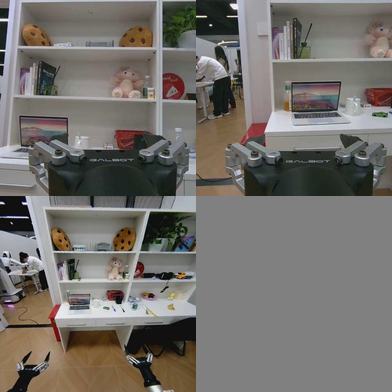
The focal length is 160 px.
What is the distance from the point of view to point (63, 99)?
110.3cm

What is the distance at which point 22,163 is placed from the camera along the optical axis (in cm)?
72.9

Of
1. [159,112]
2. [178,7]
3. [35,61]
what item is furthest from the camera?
[35,61]

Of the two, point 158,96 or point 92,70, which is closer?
point 158,96

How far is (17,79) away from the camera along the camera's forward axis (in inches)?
44.66

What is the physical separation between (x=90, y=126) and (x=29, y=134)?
18.36 inches

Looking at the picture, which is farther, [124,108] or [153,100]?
[124,108]

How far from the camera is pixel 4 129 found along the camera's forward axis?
4.327 feet

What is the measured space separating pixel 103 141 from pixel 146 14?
104.8 cm

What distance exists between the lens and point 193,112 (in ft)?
4.050

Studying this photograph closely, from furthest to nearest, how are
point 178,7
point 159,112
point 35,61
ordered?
1. point 35,61
2. point 178,7
3. point 159,112

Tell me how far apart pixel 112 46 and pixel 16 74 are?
0.700 m

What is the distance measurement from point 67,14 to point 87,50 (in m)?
0.420

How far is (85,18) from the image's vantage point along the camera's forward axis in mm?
1330

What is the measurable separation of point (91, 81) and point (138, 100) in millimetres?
440

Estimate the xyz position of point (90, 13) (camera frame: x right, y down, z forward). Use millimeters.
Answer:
(-56, -666, 1260)

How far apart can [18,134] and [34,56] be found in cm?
61.2

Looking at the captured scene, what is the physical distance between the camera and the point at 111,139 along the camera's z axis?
1.253 metres

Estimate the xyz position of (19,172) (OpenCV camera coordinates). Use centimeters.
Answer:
(-35.3, 33.5, 70.6)

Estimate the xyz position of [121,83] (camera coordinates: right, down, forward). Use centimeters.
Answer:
(17.7, -11.0, 118.4)

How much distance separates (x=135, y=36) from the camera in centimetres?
119.0

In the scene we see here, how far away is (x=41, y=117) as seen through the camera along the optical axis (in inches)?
37.65
